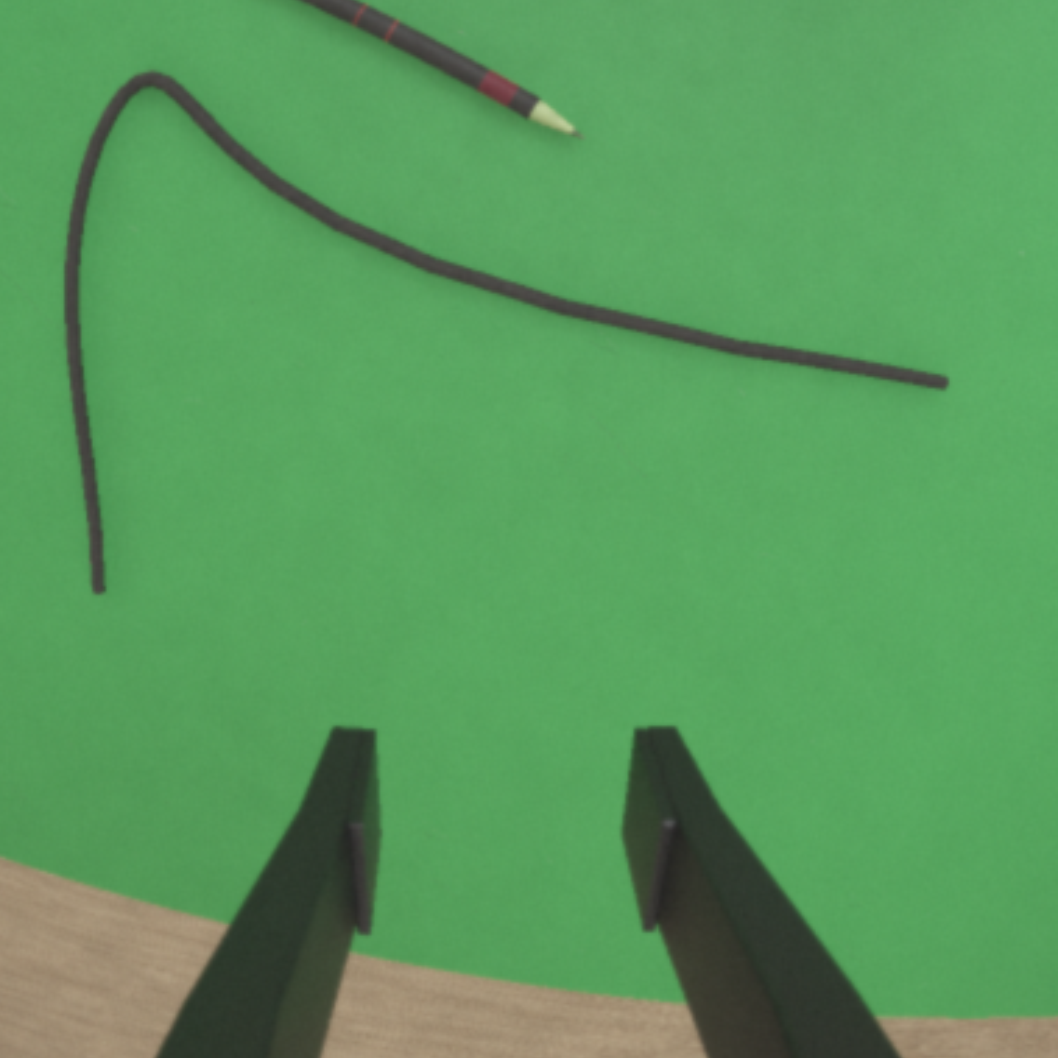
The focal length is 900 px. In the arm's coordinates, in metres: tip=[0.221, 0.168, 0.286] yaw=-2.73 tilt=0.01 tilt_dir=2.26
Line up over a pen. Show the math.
Pen: pixel (397, 34)
Spot straight below the gripper: (476, 430)
Error right in the picture ≈ -0.025 m
Error up in the picture ≈ 0.133 m
Picture right, in the arm's axes = (cos(yaw), sin(yaw)) = (cos(-2.73), sin(-2.73)) = (-0.916, -0.400)
Picture up, in the arm's axes = (-sin(yaw), cos(yaw)) = (0.400, -0.916)
Move = error right * picture right + error up * picture up = -0.025 * (-0.916, -0.400) + 0.133 * (0.400, -0.916) = (0.076, -0.112) m
Goal = tip + move = (0.221, 0.168) + (0.076, -0.112) = (0.297, 0.056) m
Distance to move = sqrt(0.076^2 + (-0.112)^2) = 0.135 m
Already lined up (within 0.02 m)? 0.135 >= 0.02, so no
